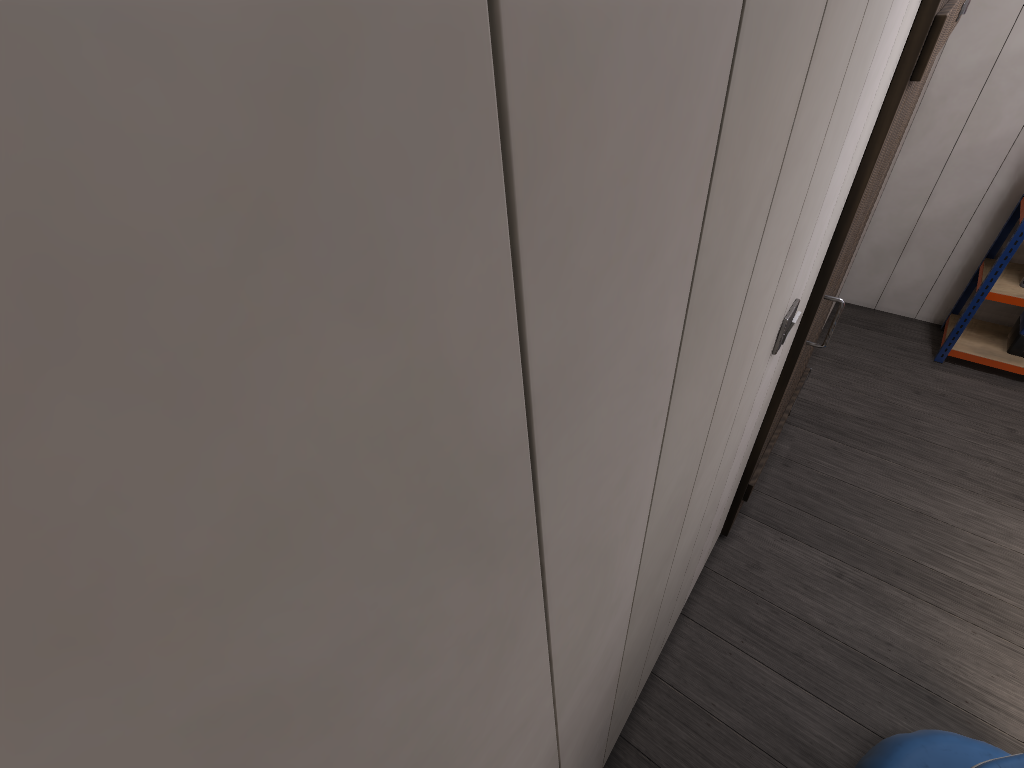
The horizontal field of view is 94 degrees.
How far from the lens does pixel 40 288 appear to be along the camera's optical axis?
0.234 ft

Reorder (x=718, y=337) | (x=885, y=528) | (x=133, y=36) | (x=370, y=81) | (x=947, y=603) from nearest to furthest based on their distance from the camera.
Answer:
(x=133, y=36)
(x=370, y=81)
(x=718, y=337)
(x=947, y=603)
(x=885, y=528)

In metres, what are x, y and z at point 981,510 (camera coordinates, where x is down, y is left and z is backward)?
(0.515, -1.912, -1.948)

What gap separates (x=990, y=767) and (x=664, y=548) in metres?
0.99

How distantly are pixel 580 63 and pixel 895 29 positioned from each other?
881 millimetres

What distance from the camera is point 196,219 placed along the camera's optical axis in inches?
3.30

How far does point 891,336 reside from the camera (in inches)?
110.24

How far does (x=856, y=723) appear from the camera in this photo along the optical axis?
1.47 metres

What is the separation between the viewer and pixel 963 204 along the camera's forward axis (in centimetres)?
247.6

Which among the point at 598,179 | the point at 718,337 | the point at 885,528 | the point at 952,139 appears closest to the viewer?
the point at 598,179

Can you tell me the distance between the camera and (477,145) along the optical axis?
13.0 centimetres

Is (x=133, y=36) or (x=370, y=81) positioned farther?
(x=370, y=81)

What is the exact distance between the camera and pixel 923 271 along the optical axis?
2.74 m

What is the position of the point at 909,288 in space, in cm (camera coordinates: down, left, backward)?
(-56.5, -235.2, -283.0)

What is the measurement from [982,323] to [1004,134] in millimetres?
981

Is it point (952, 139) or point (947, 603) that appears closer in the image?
point (947, 603)

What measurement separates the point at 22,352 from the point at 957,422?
10.288 feet

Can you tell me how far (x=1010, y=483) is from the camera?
202.7 cm

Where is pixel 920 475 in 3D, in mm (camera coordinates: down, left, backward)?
(400, -1787, -2093)

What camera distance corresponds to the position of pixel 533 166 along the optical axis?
0.501 feet

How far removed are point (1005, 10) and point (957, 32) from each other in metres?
0.15

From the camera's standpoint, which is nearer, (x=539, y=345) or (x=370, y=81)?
(x=370, y=81)
